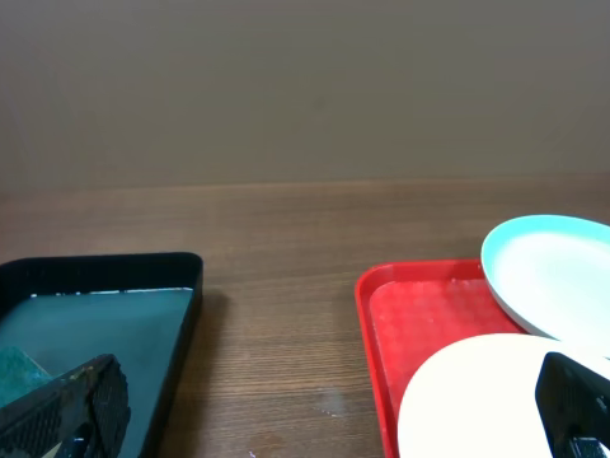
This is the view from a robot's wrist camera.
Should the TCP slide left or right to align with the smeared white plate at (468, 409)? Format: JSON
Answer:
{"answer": "right"}
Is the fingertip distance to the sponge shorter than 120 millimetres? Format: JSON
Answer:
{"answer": false}
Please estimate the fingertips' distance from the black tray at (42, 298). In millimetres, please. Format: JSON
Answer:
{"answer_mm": 390}
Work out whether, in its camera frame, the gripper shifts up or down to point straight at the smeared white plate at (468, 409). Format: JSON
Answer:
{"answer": "down"}
